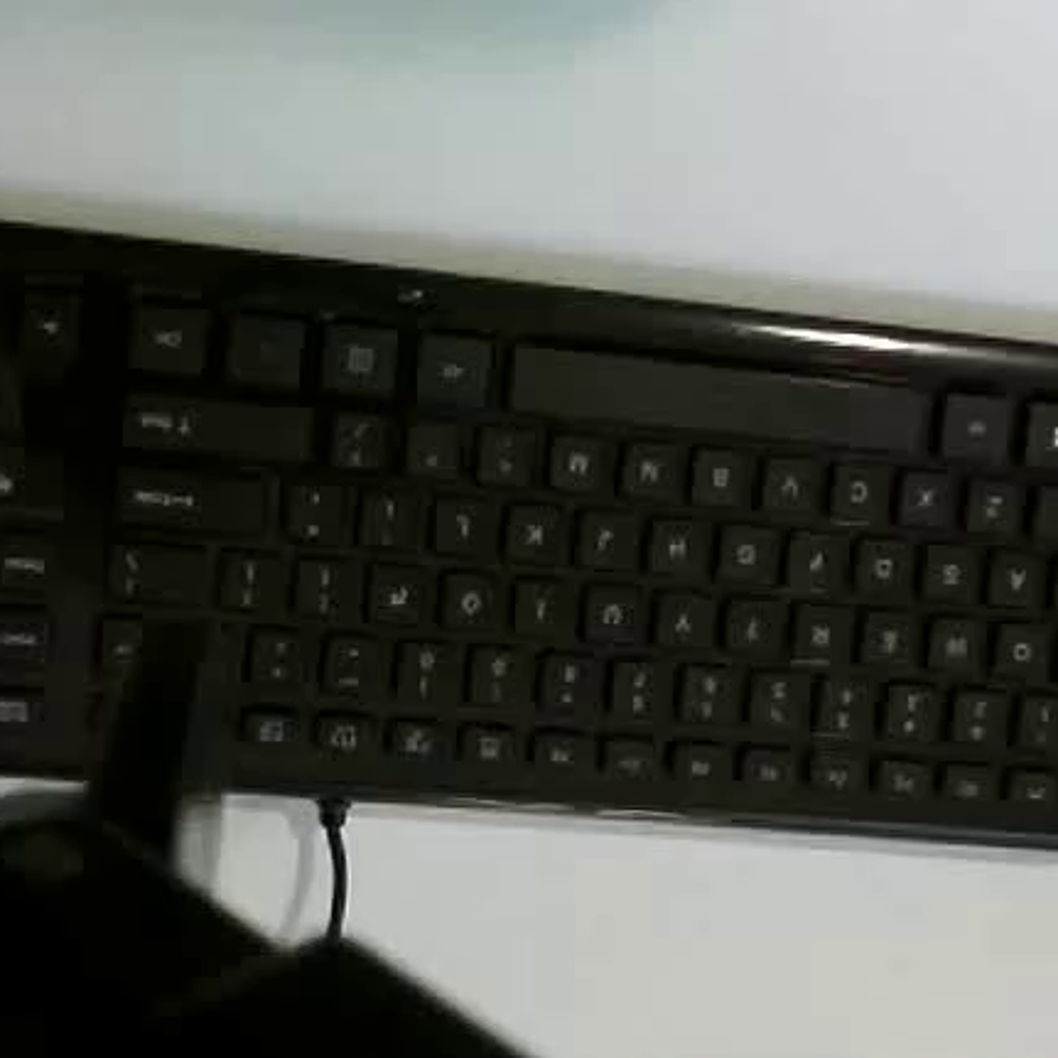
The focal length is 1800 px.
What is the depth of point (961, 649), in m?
0.483
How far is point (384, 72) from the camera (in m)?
0.453
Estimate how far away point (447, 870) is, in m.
0.499
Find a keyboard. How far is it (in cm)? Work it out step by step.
Position in the image: (649, 556)
Edge pixels: (271, 792), (330, 260)
Size in the image = √((330 − 271)² + (792 − 260)²) = 535 px
True size ≈ 13.7 cm
Depth = focal length × true size ÷ size in the image = 1800 × 13.7 ÷ 535 = 46.1 cm
